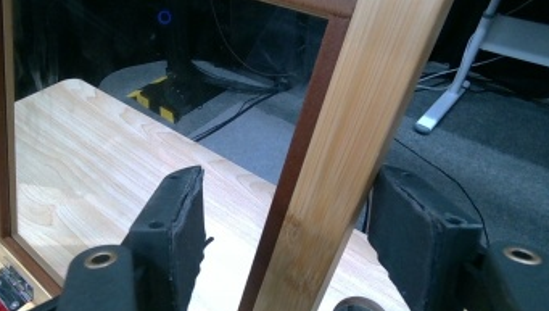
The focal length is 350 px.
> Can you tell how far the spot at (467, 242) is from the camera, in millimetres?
69 millimetres
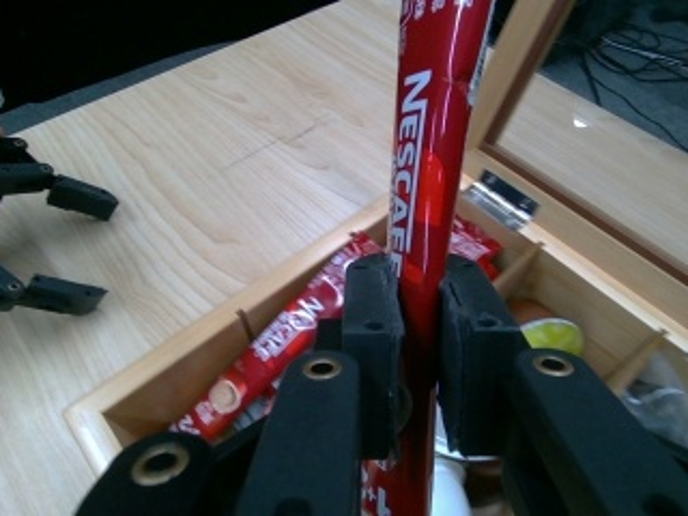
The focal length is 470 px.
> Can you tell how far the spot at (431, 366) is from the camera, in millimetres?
88 millimetres
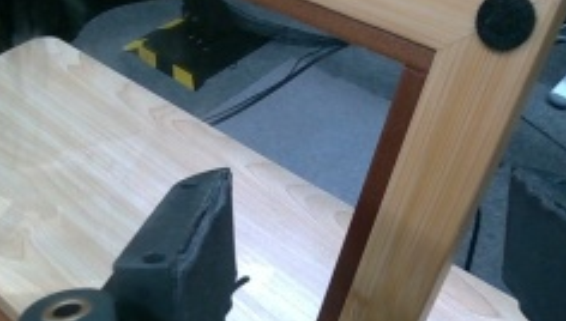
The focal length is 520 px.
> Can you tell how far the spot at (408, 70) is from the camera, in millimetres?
103 millimetres
